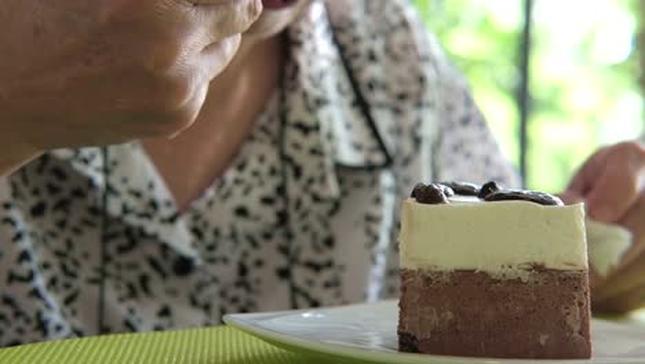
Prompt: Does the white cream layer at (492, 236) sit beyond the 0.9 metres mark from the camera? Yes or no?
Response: No

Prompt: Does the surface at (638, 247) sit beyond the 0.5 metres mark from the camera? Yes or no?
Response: Yes

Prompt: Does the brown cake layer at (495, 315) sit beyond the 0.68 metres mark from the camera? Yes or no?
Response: No

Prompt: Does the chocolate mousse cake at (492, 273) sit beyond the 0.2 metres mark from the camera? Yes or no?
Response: Yes

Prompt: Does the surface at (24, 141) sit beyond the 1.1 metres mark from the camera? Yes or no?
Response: No

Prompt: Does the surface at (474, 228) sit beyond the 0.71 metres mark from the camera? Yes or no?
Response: No

